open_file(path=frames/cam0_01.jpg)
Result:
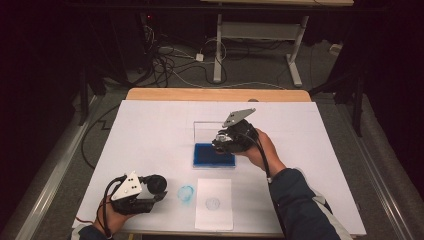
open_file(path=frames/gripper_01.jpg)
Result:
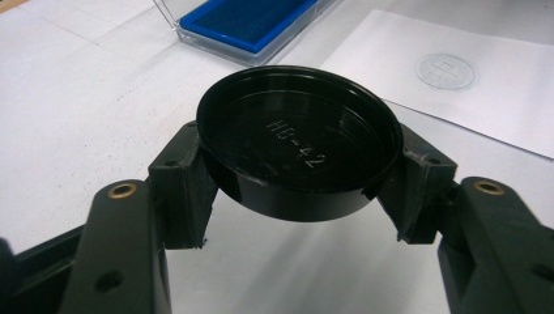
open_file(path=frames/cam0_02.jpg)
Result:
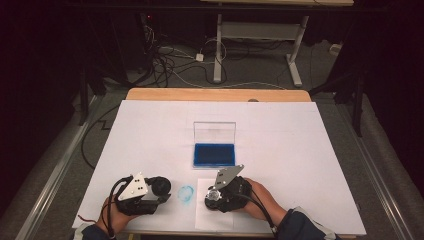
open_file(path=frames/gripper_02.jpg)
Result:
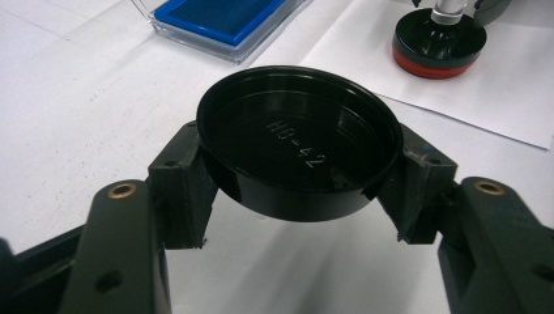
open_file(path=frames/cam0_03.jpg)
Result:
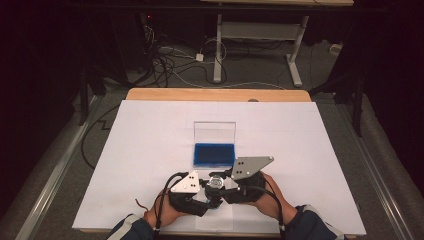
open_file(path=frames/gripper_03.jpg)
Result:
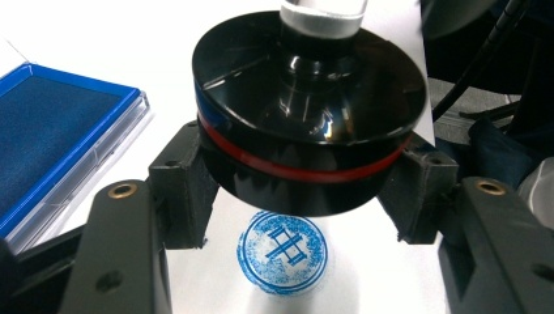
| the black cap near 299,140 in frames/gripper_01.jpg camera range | 0.103 m. |
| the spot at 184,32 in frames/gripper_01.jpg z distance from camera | 0.232 m. |
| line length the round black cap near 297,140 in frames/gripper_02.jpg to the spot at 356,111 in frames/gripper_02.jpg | 0.022 m. |
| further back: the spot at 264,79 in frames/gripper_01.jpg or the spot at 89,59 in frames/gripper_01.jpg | The spot at 89,59 in frames/gripper_01.jpg. |
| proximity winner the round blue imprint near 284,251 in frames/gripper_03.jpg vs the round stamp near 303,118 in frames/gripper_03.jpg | The round stamp. |
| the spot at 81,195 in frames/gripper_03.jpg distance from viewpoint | 0.148 m. |
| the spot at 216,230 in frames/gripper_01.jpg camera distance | 0.141 m. |
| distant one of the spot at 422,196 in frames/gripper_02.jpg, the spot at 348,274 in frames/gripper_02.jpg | The spot at 348,274 in frames/gripper_02.jpg. |
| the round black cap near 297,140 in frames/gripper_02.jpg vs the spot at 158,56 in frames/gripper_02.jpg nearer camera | The round black cap near 297,140 in frames/gripper_02.jpg. |
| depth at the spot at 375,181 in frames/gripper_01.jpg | 0.078 m. |
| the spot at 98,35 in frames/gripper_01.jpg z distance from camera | 0.262 m. |
